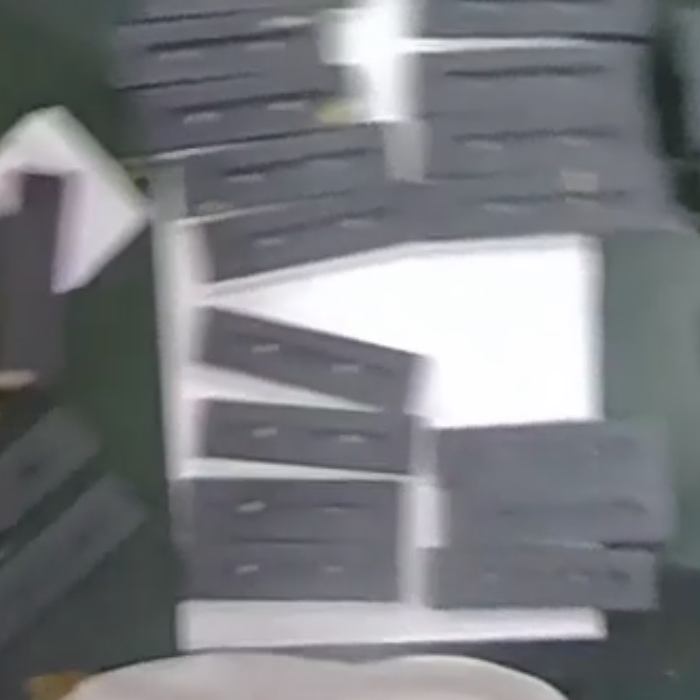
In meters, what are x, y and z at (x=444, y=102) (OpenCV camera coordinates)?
(0.045, -0.119, 0.613)

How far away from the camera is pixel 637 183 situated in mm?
608

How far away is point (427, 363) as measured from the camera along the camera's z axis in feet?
2.010

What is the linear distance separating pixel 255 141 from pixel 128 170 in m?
0.065

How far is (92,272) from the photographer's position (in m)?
0.617

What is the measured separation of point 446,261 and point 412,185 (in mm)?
41

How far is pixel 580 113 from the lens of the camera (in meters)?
0.608

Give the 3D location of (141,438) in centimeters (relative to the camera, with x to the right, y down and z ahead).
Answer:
(-10.4, 4.4, 61.8)

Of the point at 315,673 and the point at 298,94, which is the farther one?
the point at 298,94

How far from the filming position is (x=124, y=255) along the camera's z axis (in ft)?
2.036

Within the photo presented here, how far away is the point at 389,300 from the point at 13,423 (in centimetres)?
19.5

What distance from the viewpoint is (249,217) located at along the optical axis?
24.20 inches

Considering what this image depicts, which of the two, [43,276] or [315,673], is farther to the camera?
[43,276]

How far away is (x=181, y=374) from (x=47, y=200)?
0.107m

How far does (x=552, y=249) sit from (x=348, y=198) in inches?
4.02

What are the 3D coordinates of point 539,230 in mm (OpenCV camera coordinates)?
(92, -58, 616)

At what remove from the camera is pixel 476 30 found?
611mm

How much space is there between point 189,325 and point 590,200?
0.668ft

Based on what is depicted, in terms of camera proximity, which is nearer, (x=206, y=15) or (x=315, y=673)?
(x=315, y=673)

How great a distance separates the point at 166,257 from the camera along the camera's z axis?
615mm

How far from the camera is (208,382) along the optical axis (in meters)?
0.614
